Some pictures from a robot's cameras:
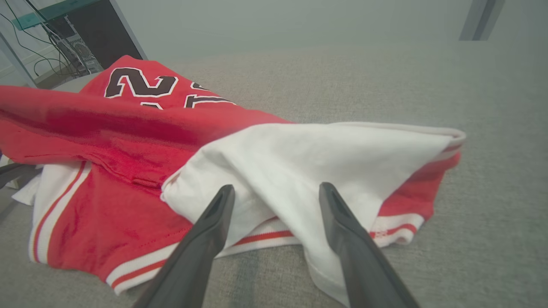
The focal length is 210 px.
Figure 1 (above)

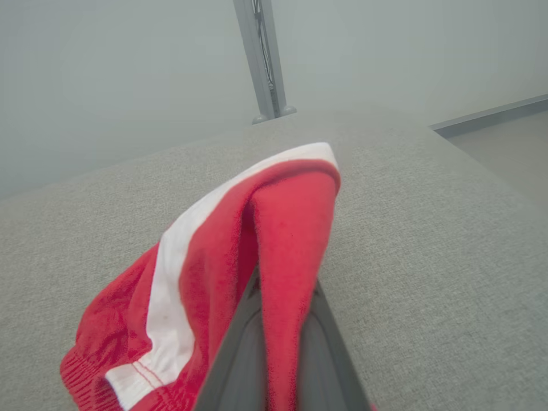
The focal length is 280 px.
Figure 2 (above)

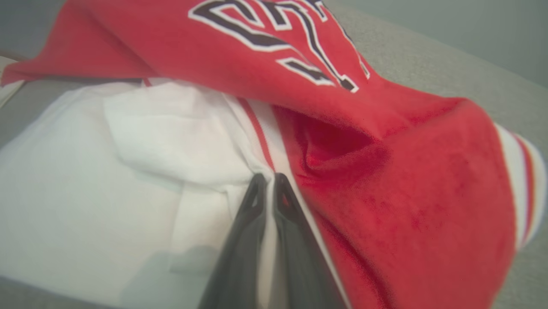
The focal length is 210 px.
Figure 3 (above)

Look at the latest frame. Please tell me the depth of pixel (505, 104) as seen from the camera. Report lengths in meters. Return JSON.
{"answer_m": 0.19}

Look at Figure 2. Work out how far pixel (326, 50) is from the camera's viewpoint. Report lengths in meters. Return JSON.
{"answer_m": 0.58}

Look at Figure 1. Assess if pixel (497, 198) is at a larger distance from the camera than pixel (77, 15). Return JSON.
{"answer": false}

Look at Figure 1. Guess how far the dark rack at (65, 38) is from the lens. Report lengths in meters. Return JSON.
{"answer_m": 0.83}

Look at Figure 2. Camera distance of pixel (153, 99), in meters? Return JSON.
{"answer_m": 0.56}

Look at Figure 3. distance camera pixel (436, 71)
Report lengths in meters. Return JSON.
{"answer_m": 0.19}

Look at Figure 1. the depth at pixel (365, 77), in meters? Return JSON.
{"answer_m": 0.21}

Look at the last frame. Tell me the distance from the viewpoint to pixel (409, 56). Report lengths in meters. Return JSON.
{"answer_m": 0.20}

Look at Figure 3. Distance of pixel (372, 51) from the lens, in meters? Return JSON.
{"answer_m": 0.19}

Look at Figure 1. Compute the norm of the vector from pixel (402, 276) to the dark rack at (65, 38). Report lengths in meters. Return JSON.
{"answer_m": 1.29}

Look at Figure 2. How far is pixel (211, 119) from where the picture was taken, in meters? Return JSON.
{"answer_m": 0.62}

